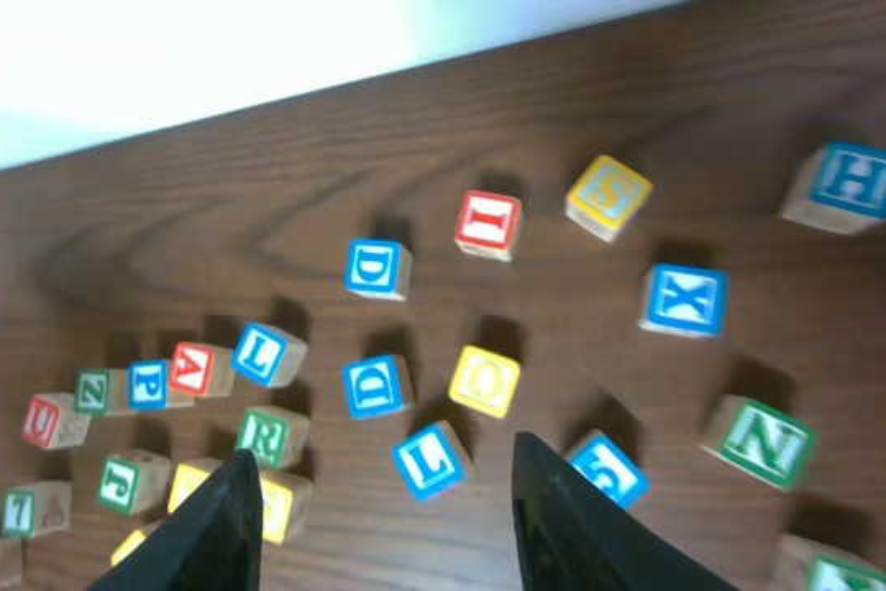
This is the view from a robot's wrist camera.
If this image were projected onto a thin translucent screen, which side of the B-sided cube at (844, 194) would the yellow cube at (486, 375) seem to be on, right or left, to someone standing behind the screen?
A: right
B: left
-> A
If the image were flipped so that left becomes right, which side of the yellow cube at (486, 375) would the B-sided cube at (844, 194) be on, left or right?
A: right
B: left
-> B
